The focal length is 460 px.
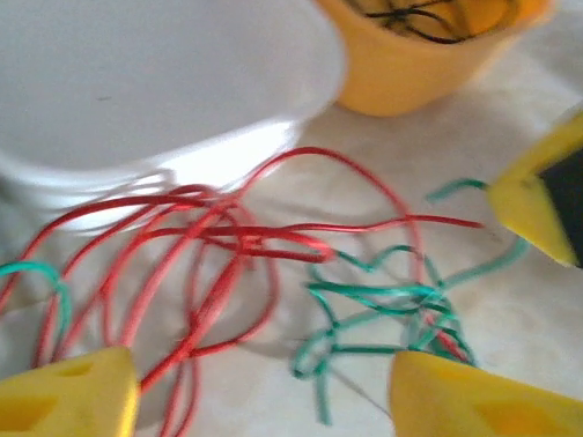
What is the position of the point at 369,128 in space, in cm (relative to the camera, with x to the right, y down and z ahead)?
(4.7, -5.4, 27.8)

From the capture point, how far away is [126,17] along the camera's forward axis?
0.267m

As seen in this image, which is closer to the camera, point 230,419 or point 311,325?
point 230,419

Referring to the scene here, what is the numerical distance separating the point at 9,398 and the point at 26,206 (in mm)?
150

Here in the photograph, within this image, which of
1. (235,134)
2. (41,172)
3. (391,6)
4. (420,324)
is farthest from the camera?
(391,6)

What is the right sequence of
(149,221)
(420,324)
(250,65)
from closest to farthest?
(149,221) < (420,324) < (250,65)

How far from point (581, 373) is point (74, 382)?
24.0 cm

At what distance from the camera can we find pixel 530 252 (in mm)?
261

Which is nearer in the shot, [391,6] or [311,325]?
[311,325]

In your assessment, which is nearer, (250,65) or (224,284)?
(224,284)

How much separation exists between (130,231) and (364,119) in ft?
0.513

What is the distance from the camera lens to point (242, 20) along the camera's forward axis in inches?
10.05

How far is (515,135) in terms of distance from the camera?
0.309 meters

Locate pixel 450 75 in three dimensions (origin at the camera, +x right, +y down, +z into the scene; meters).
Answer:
(0.088, -0.079, 0.256)

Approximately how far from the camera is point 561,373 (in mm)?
228

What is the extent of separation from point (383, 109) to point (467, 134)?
6.8 cm

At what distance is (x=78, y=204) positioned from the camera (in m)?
0.155

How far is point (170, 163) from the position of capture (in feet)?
0.497

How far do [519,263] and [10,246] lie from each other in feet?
0.832

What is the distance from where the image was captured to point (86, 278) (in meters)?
0.188

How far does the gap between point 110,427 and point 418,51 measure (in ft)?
0.674

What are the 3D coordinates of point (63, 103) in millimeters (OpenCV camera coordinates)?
(-118, -59, 225)

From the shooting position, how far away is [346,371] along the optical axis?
0.656 ft
